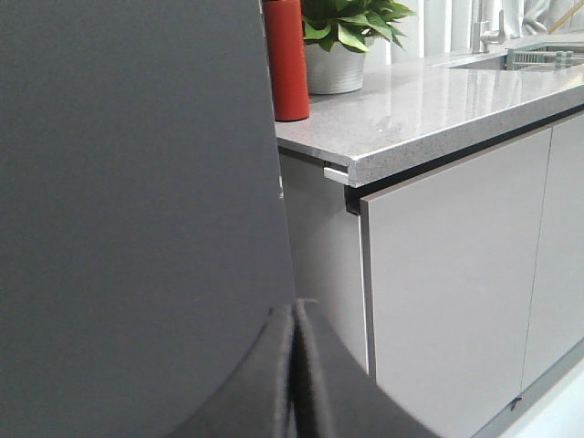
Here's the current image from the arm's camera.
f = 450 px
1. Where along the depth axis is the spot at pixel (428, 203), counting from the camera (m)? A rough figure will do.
0.77 meters or so.
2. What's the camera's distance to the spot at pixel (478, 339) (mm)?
It's 1027 millimeters away.
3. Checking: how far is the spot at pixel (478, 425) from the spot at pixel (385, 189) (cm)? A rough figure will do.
Straight line: 81 centimeters.
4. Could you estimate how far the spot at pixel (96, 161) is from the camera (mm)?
It's roughly 387 millimeters from the lens.
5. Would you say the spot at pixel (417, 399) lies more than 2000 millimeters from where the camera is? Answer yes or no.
No.
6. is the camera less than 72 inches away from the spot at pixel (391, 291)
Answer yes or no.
Yes.
